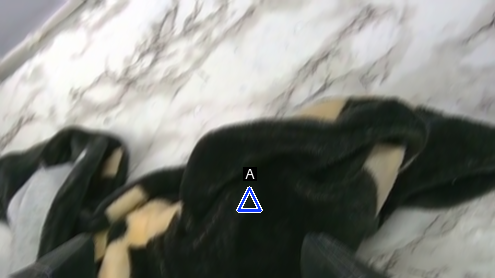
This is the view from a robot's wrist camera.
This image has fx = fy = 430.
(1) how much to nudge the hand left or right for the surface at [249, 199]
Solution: 2.4 centimeters to the right
